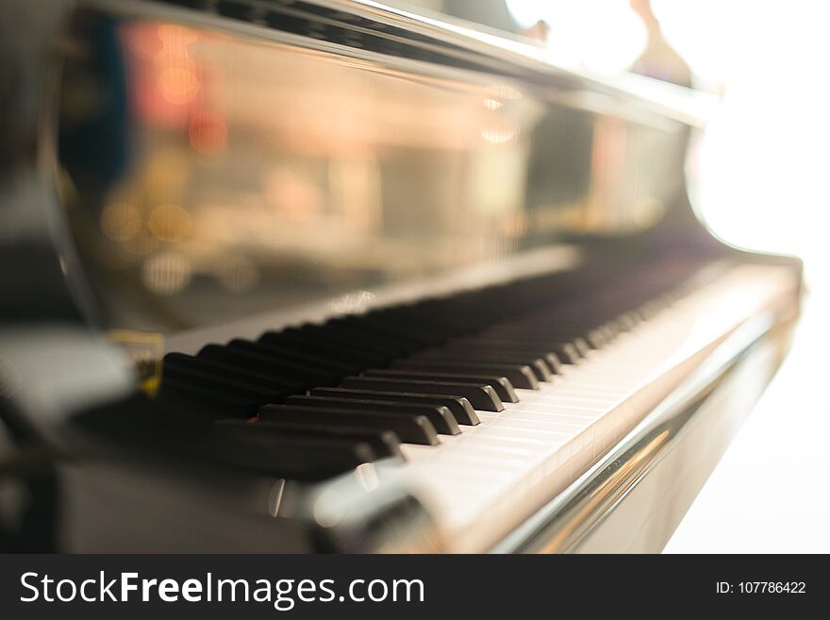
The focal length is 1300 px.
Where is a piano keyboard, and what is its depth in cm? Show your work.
Pixel: (460, 391)
Opposite edges: (88, 419), (786, 296)
Size in pixels = √((786 - 88)² + (419 - 296)²) = 709 px
True size ≈ 75.0 cm
Depth = focal length · true size / size in pixels = 1300 · 75.0 / 709 = 137.5 cm
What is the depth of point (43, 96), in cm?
101.4
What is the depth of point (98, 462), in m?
0.975
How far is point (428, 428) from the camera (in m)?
1.197
